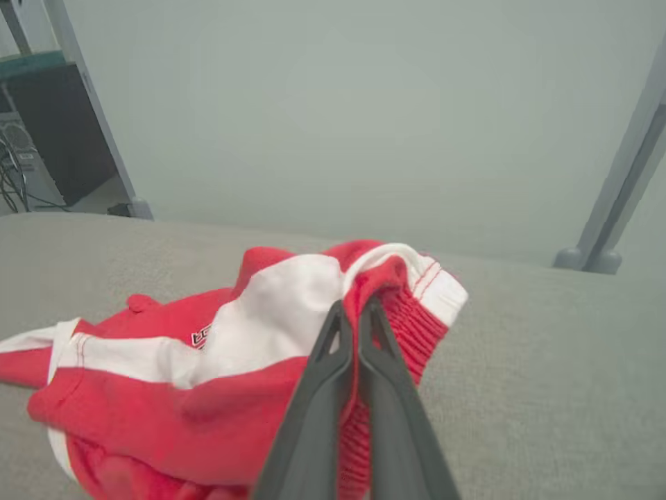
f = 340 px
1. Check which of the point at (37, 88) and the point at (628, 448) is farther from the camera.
The point at (37, 88) is further.
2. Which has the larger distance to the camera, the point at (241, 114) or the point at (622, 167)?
The point at (241, 114) sits farther back.
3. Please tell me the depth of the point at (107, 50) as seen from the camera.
Roughly 0.624 m from the viewpoint.
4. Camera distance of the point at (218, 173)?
About 0.716 m.
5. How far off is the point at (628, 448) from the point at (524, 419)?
That's roughly 0.062 m.
